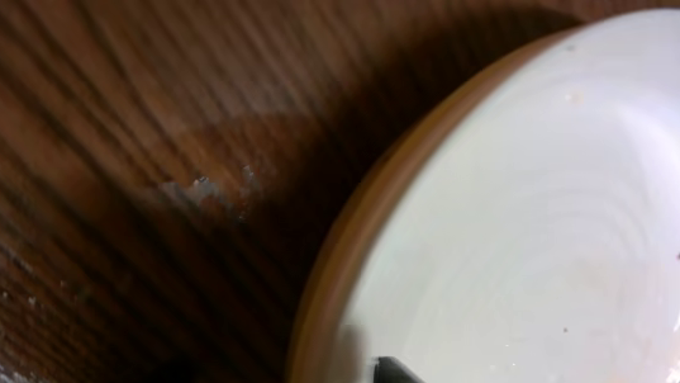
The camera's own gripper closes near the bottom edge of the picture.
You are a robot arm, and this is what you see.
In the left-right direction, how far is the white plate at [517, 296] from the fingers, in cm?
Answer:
7.6 right
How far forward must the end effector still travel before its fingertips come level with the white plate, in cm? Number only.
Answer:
3.7
